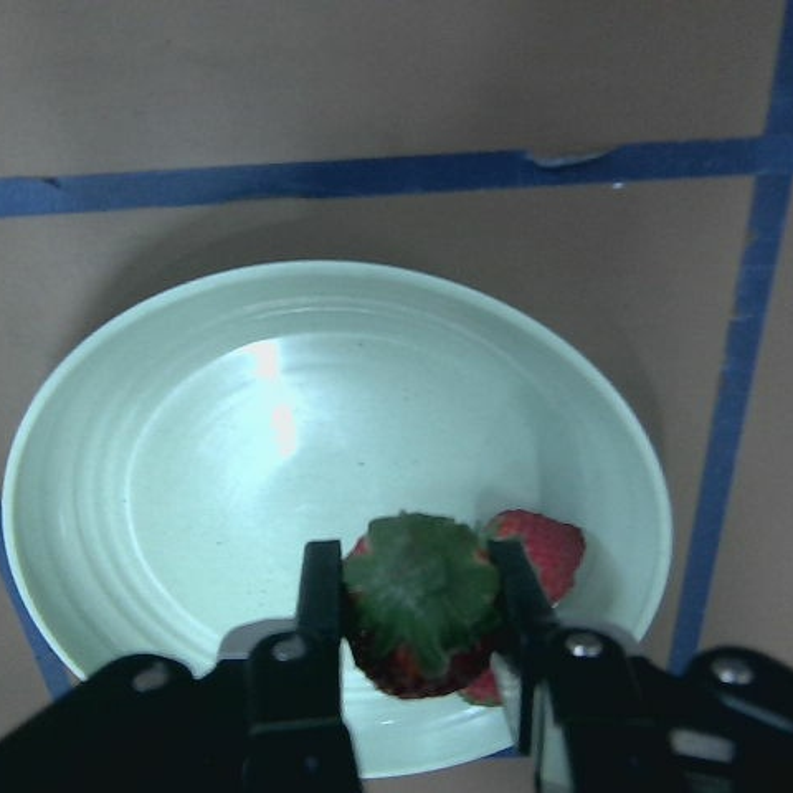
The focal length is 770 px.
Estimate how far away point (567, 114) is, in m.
0.189
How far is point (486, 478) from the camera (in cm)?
23.7
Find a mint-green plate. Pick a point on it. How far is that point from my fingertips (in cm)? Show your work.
Where the fingertips would meet: pixel (417, 581), depth ~ 15.9 cm
Mint-green plate: pixel (266, 408), depth ~ 22.6 cm
Ahead = object depth - fingertip depth = 22.6 - 15.9 = 6.7 cm
Right of the fingertips ~ -3.9 cm
Down from the fingertips ~ -3.4 cm
Straight-line distance = sqrt(ahead**2 + right**2 + down**2) = sqrt(6.7**2 + (-3.9)**2 + (-3.4)**2) = 8.5 cm
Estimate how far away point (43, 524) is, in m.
0.236
